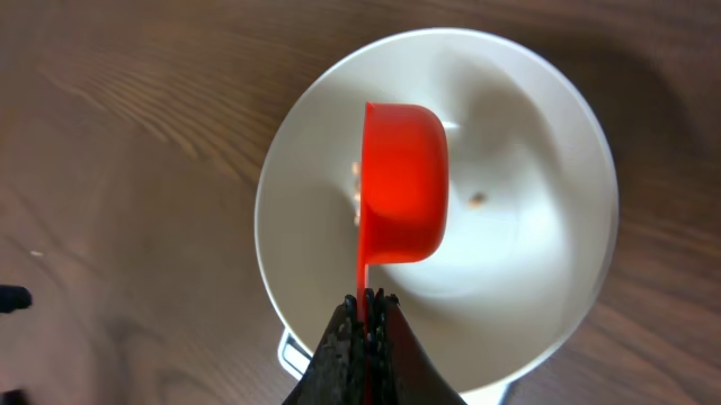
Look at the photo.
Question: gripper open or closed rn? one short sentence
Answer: The gripper is closed.

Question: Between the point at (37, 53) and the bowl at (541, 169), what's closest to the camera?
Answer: the bowl at (541, 169)

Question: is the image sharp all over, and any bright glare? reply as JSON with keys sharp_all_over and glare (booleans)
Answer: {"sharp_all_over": false, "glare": true}

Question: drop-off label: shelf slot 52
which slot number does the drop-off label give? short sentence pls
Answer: The drop-off label gives slot 52.

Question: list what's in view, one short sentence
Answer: A red scoop held by a dark gripper, a white bowl with a few small bits in it, and a brown wood-grain surface.

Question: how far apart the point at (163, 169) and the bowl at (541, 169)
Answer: 39.4 cm

